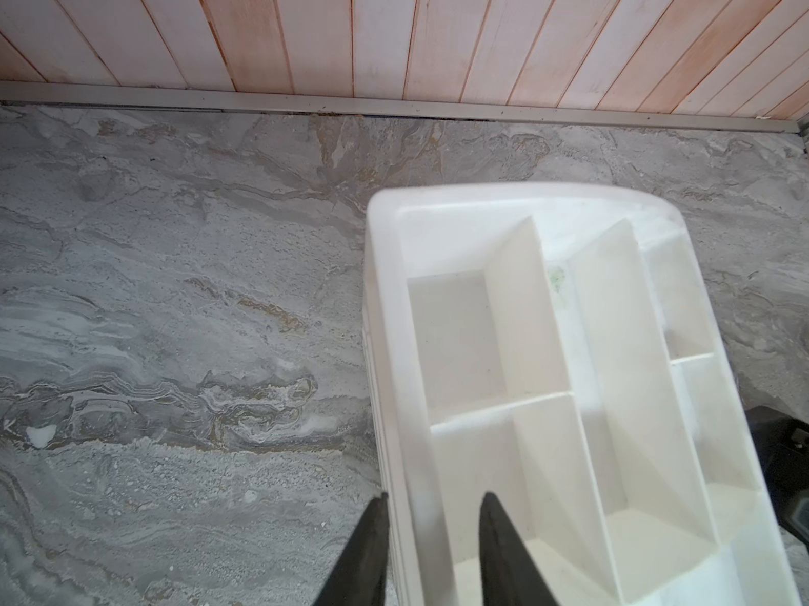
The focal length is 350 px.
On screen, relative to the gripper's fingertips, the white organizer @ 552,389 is higher.
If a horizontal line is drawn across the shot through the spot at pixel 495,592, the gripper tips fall above it.
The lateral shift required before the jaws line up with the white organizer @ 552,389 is 5.3 cm to the right.
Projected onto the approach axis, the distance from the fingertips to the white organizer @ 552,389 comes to 5.9 cm.
